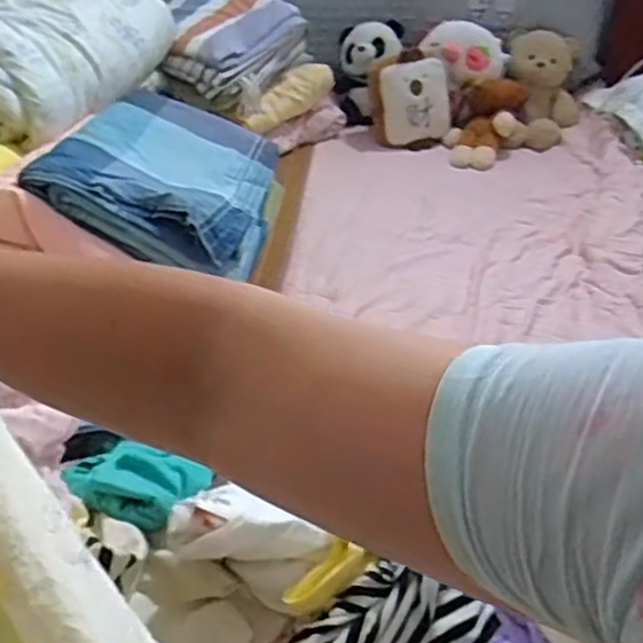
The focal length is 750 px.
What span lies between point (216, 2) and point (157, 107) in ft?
1.553

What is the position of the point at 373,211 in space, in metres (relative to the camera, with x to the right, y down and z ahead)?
(0.091, -0.197, 1.330)

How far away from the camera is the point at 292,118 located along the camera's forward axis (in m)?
1.537

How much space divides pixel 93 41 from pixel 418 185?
647 mm

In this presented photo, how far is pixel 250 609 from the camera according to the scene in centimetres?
70.3

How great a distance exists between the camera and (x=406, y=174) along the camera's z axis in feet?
4.908

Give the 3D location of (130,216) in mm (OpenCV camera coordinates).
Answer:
(-223, -123, 861)

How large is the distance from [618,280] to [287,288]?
53.1 cm

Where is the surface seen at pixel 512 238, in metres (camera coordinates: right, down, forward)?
(0.338, -0.148, 1.342)

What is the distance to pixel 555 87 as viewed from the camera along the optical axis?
5.628 ft

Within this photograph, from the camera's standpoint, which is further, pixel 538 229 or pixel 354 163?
pixel 354 163

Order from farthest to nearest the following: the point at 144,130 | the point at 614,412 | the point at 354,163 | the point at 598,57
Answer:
1. the point at 598,57
2. the point at 354,163
3. the point at 144,130
4. the point at 614,412

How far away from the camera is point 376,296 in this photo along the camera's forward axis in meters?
1.166

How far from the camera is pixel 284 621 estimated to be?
704 mm

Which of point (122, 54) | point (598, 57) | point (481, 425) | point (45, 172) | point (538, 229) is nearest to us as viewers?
point (481, 425)

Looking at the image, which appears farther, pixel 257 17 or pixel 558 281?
pixel 257 17

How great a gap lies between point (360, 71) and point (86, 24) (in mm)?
703

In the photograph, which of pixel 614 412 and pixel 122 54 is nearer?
pixel 614 412

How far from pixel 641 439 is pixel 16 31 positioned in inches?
42.65

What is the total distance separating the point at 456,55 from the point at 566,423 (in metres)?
1.559

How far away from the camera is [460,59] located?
1.655 metres

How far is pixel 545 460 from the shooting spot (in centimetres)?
24.0

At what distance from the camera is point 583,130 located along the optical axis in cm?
168.4
